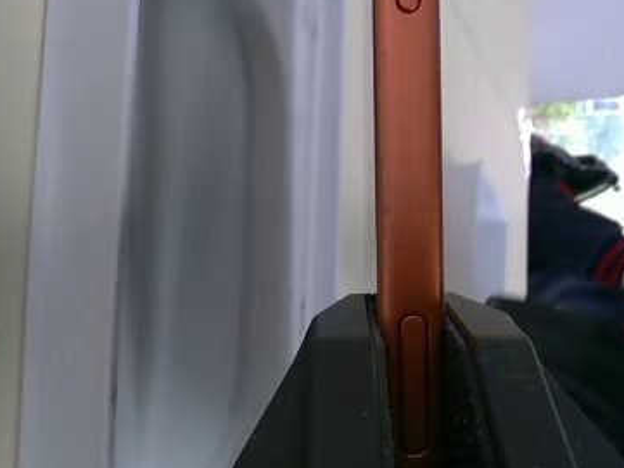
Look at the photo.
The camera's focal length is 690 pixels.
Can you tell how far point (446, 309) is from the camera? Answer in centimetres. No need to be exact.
9 centimetres.

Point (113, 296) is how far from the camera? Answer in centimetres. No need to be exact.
14 centimetres.

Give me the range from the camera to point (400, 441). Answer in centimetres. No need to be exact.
8 centimetres.

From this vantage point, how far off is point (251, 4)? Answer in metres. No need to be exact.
0.20 metres.

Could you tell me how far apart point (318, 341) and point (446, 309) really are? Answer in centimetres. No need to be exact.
2 centimetres.

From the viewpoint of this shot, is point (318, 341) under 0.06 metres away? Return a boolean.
False

